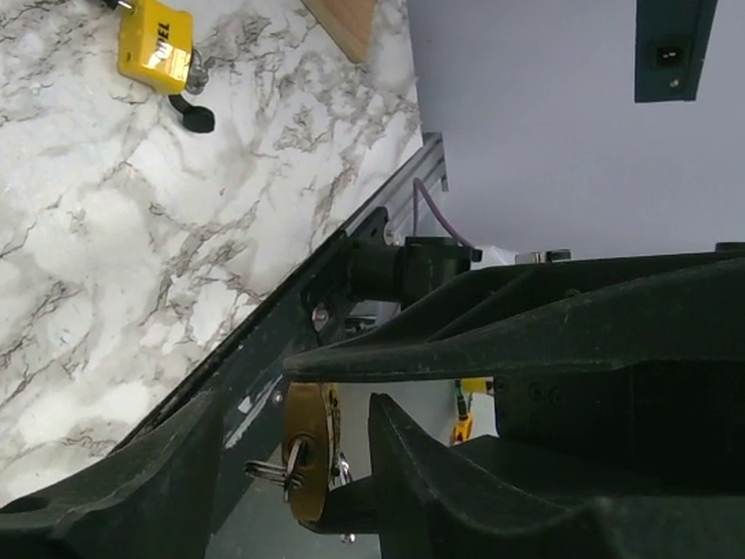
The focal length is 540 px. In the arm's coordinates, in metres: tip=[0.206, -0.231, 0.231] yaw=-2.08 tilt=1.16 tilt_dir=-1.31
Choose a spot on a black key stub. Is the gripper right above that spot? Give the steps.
Black key stub: at (196, 114)
Where the gripper would land: (296, 405)
Offset right in the picture ≈ 0.170 m (as if seen from straight overhead; perspective puts the point's pixel left of the landing spot)
Offset up in the picture ≈ 0.130 m
Picture right, in the arm's axes = (cos(yaw), sin(yaw)) = (cos(-2.08), sin(-2.08)) = (-0.487, -0.873)
Picture up, in the arm's axes = (-sin(yaw), cos(yaw)) = (0.873, -0.487)
Move = offset right × picture right + offset up × picture up = 0.170 × (-0.487, -0.873) + 0.130 × (0.873, -0.487) = (0.031, -0.212) m
Target = tip + move = (0.206, -0.231) + (0.031, -0.212) = (0.237, -0.443) m
Length of the move = √(0.031² + (-0.212)²) = 0.214 m
Lined up (within 0.02 m)? 0.214 ≥ 0.02, so no
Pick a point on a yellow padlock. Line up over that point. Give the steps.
Yellow padlock: at (156, 41)
Where the gripper would land: (296, 405)
Offset right in the picture ≈ 0.127 m (as if seen from straight overhead; perspective puts the point's pixel left of the landing spot)
Offset up in the picture ≈ 0.164 m
Picture right, in the arm's axes = (cos(yaw), sin(yaw)) = (cos(-2.08), sin(-2.08)) = (-0.487, -0.873)
Picture up, in the arm's axes = (-sin(yaw), cos(yaw)) = (0.873, -0.487)
Move = offset right × picture right + offset up × picture up = 0.127 × (-0.487, -0.873) + 0.164 × (0.873, -0.487) = (0.081, -0.191) m
Target = tip + move = (0.206, -0.231) + (0.081, -0.191) = (0.287, -0.422) m
Length of the move = √(0.081² + (-0.191)²) = 0.207 m
Lined up before moving (within 0.02 m)? 0.207 ≥ 0.02, so no
